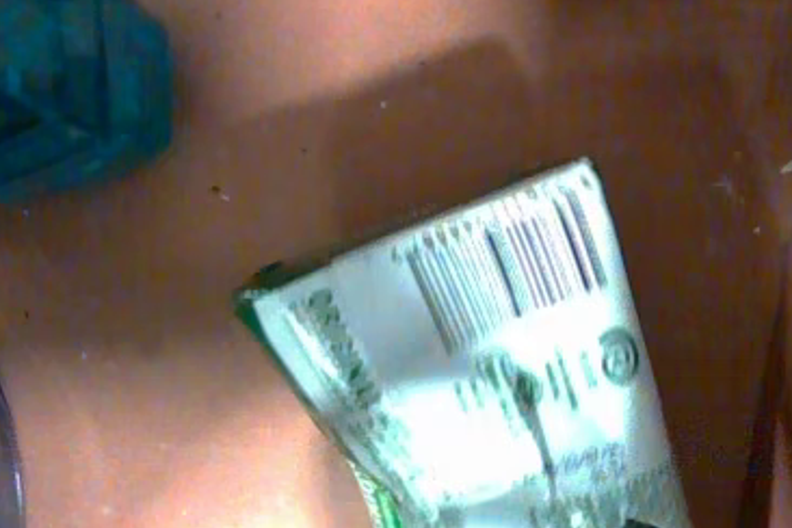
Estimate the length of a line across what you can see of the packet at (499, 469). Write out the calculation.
Real span ≈ 4.6 cm
Endpoints: (372, 519), (658, 407)
Span in pixels = √((658 - 372)² + (519 - 407)²) = 307 px
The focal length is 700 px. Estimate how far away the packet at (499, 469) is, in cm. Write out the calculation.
Depth = focal length · real span / span in pixels = 700 · 4.6 / 307 = 10.5 cm
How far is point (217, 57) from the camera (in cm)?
12.9
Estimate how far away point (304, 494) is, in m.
0.14
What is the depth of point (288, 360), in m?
0.10
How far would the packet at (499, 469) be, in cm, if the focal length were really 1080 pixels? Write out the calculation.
Depth = focal length · real span / span in pixels = 1080 · 4.6 / 307 = 16.2 cm
